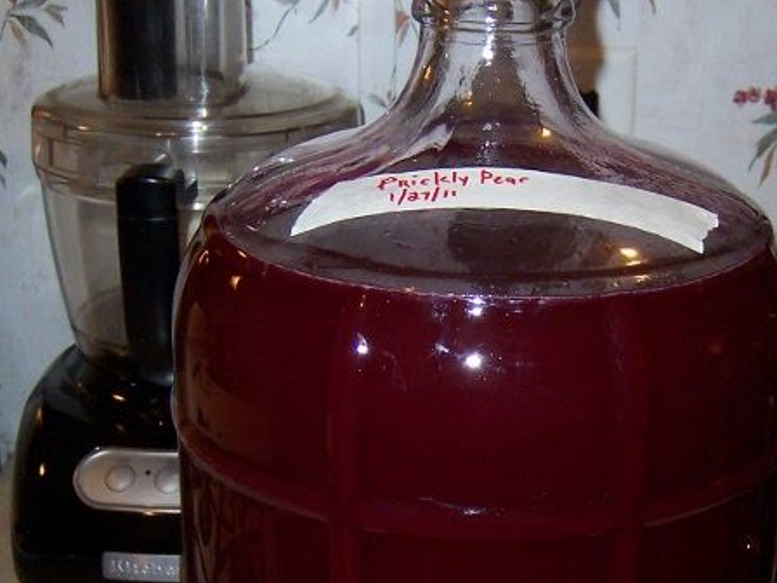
* **the large glass jug camera range:** 80.5cm
* **the white paper label end-to-end length:** 16.7cm
* **closer to viewer the food processor vs the white paper label:** the white paper label
